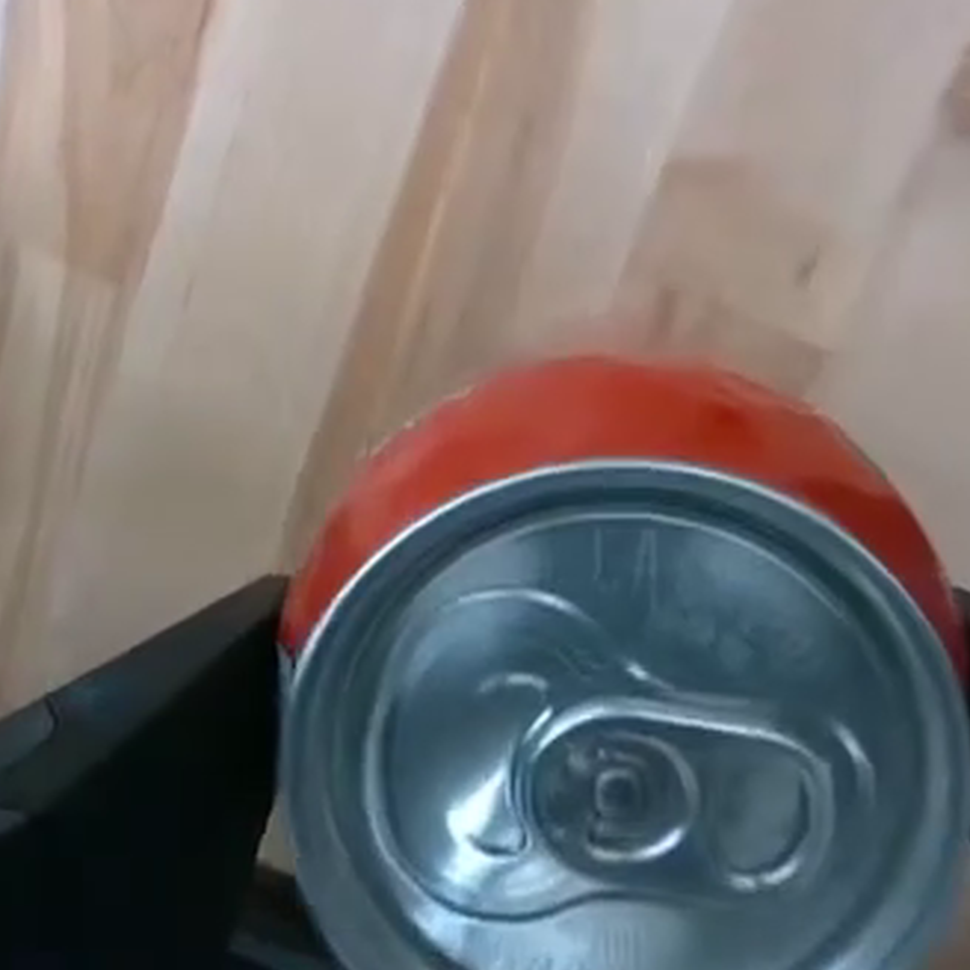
Prompt: What's the straight-line gap from fingertip to the red can located at (619, 687)?
Response: 3.2 cm

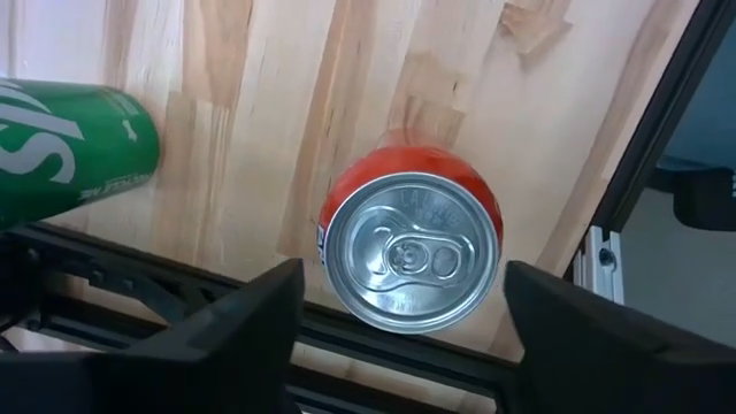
Prompt: What's the straight-line gap from fingertip to the green can located at (70, 150)?
Response: 16.4 cm

